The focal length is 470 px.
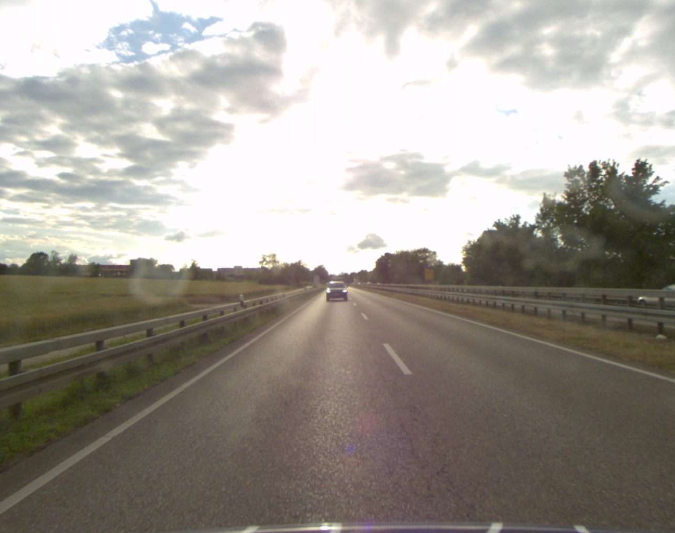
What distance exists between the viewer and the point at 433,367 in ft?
29.0

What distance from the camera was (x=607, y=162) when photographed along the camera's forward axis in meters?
36.3

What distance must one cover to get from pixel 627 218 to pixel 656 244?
11.1 feet

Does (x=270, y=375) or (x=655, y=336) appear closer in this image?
(x=270, y=375)

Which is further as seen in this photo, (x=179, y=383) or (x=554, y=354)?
(x=554, y=354)

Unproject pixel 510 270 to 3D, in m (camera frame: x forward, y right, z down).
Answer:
(56.53, 20.67, 0.53)

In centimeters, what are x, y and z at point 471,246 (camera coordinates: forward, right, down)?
(7112, 2016, -282)

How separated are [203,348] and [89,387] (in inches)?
225

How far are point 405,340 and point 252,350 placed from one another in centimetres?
414

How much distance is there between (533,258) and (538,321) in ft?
124

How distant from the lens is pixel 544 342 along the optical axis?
11535mm

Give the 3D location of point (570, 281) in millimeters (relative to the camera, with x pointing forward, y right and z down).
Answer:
(43014, 21144, 1388)

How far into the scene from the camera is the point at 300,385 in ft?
25.1

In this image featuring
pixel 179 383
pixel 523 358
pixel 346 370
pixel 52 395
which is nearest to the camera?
pixel 52 395

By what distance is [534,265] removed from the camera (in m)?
51.3

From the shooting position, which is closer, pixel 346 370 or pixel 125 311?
pixel 346 370

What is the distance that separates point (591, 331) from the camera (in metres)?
14.2

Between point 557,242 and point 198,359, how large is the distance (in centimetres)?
4079

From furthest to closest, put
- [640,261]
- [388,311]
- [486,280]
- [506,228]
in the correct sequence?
[486,280] > [506,228] > [640,261] > [388,311]

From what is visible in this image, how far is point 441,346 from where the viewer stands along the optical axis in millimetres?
11624

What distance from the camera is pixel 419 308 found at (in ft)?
87.0

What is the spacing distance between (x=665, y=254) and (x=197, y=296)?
139 feet

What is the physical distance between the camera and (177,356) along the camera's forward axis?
1107 centimetres
